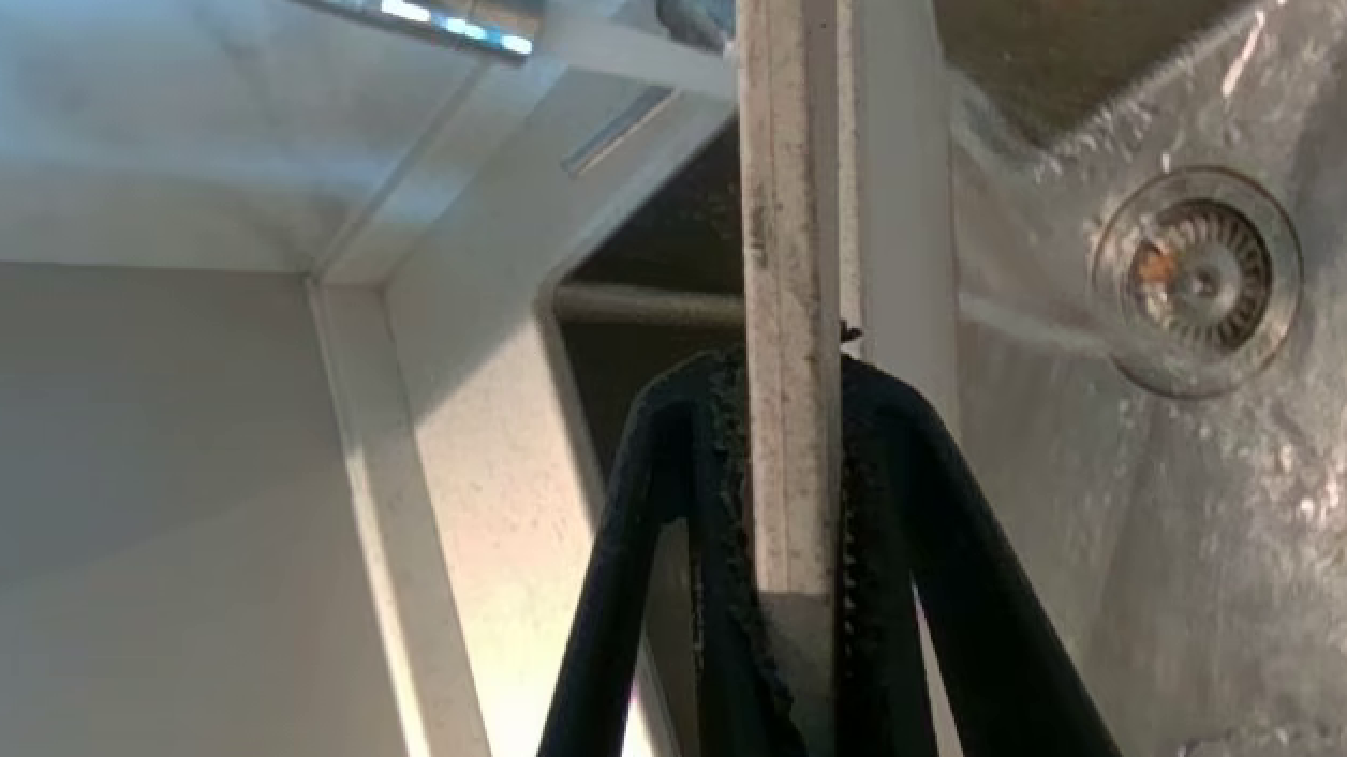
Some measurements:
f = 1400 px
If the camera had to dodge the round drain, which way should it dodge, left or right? Left
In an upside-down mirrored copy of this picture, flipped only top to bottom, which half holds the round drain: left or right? Right
